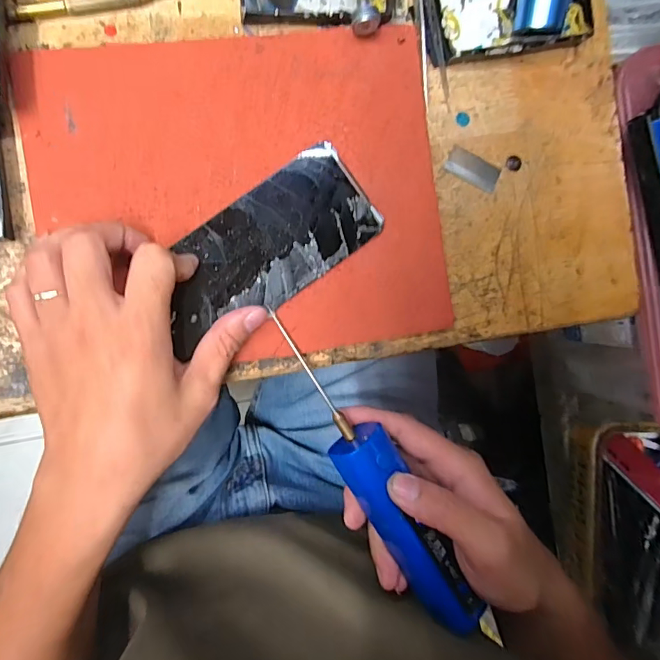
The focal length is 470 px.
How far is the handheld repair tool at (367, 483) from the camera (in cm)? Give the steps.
Edge pixels: (270, 309), (473, 632)
True size across the line of sight ≈ 23.7 cm
Apparent size = √((473 - 270)² + (632 - 309)²) = 381 px
Depth = focal length × true size / apparent size = 470 × 23.7 / 381 = 29.2 cm
